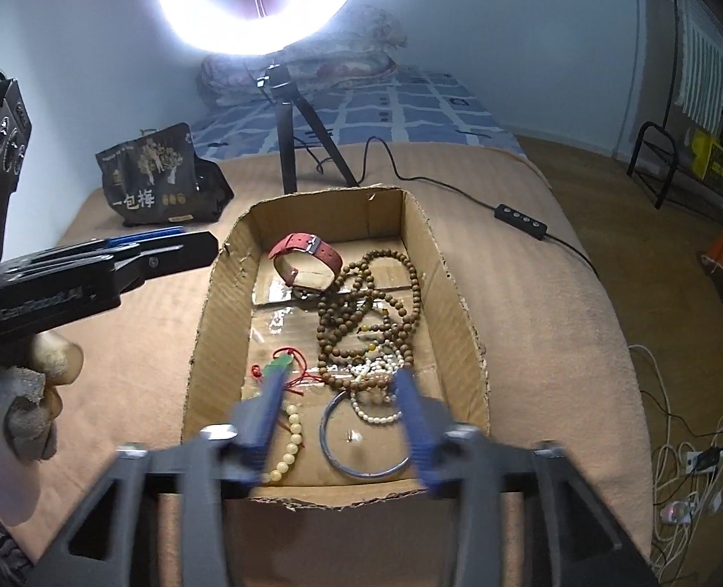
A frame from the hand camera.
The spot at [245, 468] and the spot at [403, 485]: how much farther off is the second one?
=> 0.09m
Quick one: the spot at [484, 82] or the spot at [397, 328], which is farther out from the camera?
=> the spot at [484, 82]
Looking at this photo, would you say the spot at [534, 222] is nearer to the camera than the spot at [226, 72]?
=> yes
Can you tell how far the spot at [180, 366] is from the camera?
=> 0.24m
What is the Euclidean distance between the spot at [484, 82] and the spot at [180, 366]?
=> 1.69m
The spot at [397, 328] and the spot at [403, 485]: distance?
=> 0.12m
